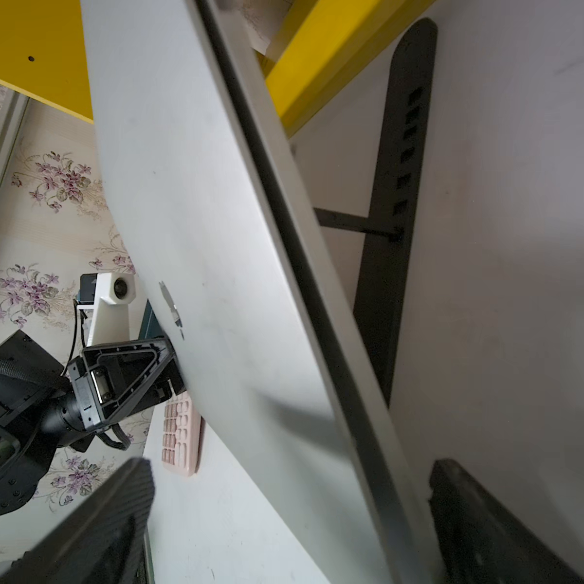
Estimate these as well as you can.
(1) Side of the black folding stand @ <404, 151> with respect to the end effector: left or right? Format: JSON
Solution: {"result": "right"}
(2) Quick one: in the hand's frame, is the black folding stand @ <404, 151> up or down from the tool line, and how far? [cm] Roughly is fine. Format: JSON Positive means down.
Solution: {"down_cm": -7}
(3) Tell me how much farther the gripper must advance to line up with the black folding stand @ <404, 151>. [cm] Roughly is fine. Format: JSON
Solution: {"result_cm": 11}
